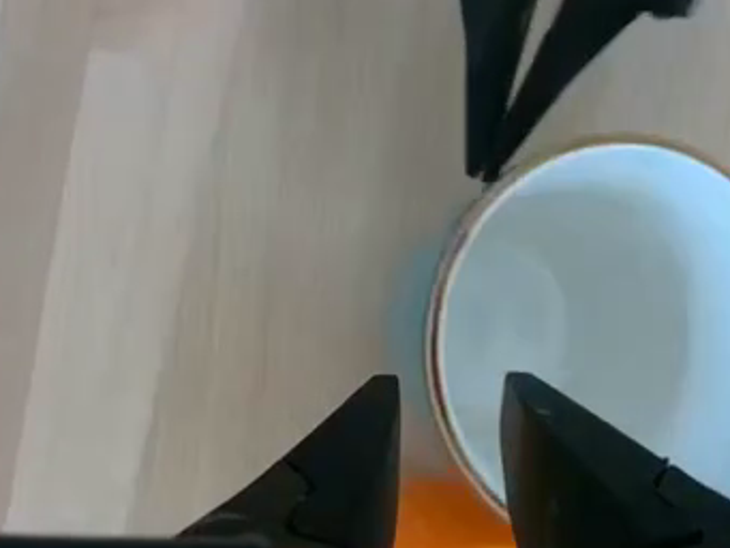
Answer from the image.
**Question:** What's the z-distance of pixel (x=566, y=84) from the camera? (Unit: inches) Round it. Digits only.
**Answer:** 8

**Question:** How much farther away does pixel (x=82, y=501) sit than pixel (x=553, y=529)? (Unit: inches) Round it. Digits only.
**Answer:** 12

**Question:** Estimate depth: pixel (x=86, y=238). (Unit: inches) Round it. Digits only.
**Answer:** 15

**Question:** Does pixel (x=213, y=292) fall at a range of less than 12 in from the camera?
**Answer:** No.

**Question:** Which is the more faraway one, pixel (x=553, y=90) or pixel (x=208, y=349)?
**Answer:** pixel (x=208, y=349)

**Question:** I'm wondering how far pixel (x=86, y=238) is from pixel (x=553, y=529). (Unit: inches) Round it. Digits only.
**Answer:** 14

